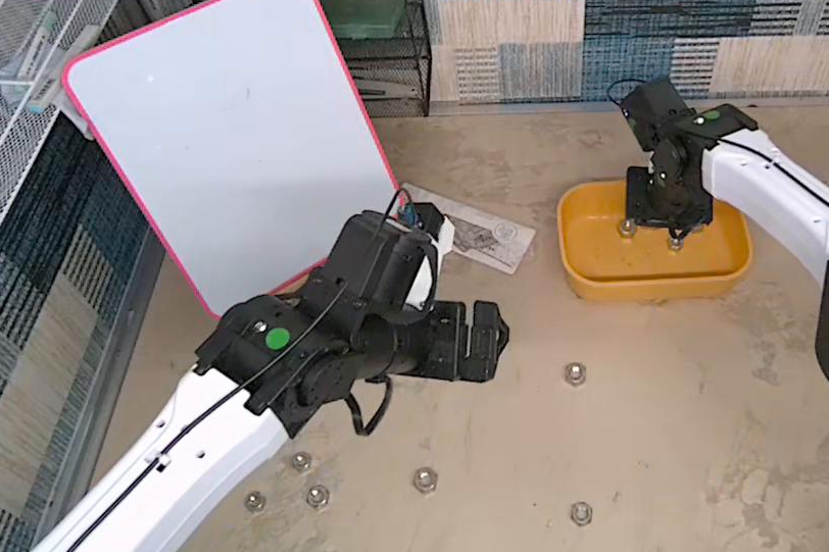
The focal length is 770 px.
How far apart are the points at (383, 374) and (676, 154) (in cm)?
34.1
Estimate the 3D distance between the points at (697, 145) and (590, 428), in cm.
39.8
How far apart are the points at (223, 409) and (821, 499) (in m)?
0.674
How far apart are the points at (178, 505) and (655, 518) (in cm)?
56.0
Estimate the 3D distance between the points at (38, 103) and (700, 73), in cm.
89.7
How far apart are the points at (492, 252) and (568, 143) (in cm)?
23.1
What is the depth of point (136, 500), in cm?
43.1
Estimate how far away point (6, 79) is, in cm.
77.2
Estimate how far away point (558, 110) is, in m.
1.230
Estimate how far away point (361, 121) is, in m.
0.964
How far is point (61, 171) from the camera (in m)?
0.944
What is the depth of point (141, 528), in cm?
42.5
